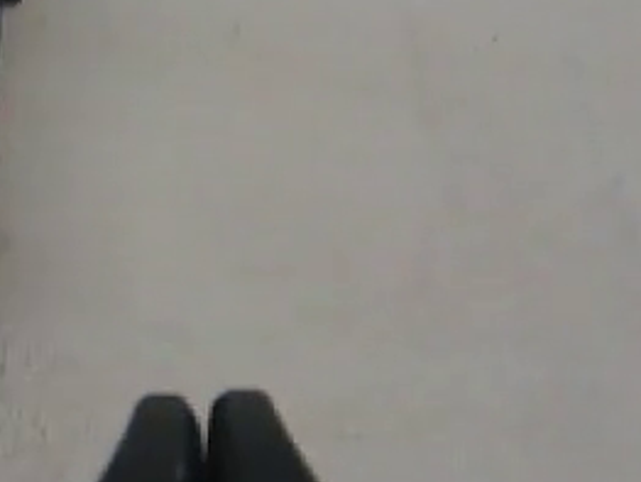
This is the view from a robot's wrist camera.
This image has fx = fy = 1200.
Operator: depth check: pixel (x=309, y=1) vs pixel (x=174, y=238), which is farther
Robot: Pixel (x=309, y=1).
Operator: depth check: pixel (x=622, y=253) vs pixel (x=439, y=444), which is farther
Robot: Pixel (x=622, y=253).
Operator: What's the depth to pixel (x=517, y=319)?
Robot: About 37.0 centimeters.
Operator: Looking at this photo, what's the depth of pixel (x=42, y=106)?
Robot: About 38.4 centimeters.
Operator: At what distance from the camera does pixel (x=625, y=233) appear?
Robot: About 39.7 centimeters.
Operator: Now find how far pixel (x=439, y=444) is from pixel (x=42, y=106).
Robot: About 16.3 centimeters.
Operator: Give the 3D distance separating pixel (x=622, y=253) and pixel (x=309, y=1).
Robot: About 14.0 centimeters.
